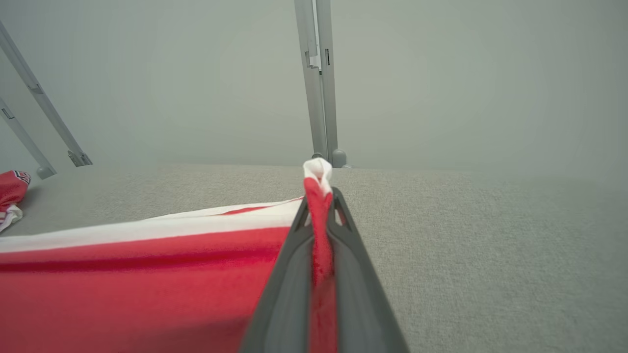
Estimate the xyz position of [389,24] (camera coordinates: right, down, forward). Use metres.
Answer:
(0.158, -0.314, 0.496)

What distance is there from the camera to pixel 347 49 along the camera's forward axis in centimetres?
54.3

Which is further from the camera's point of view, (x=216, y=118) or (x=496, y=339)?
(x=216, y=118)

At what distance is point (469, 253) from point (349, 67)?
473 mm

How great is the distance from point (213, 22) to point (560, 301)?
0.739 metres

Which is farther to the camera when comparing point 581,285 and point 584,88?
point 584,88

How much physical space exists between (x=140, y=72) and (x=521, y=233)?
2.989 ft

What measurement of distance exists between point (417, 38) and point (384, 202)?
39.5 cm

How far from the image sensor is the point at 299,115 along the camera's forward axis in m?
0.645

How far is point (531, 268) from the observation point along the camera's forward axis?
206 mm

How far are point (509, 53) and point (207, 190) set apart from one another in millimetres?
619

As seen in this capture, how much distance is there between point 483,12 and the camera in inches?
17.49

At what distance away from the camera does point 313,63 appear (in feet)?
1.868

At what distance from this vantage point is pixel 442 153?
2.032 ft

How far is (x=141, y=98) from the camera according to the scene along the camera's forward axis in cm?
73.4

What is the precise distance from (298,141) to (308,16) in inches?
11.98

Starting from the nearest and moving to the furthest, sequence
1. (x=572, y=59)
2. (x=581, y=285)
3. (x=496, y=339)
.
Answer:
(x=496, y=339) → (x=581, y=285) → (x=572, y=59)

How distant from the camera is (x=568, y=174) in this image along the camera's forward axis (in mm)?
561

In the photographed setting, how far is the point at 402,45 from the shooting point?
1.678 ft

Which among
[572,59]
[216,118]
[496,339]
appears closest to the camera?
[496,339]

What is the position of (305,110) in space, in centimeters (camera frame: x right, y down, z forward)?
(-2.1, -17.2, 63.4)

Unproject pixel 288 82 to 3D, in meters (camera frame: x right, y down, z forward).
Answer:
(-0.063, -0.234, 0.602)

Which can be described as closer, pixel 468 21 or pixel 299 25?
pixel 468 21
